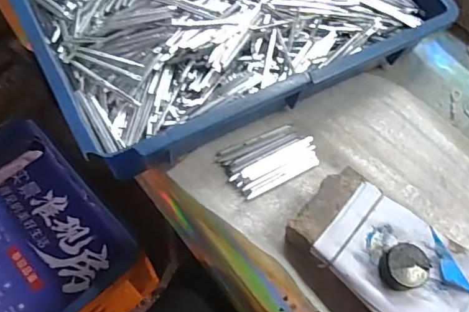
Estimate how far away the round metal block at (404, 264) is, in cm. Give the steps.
Edge pixels: (377, 267), (431, 267)
True size ~ 4.8 cm
Size in pixels = 431 - 377 = 54 px
Focal length ~ 440 px
Depth = focal length * true size / size in pixels = 440 * 4.8 / 54 = 39.1 cm
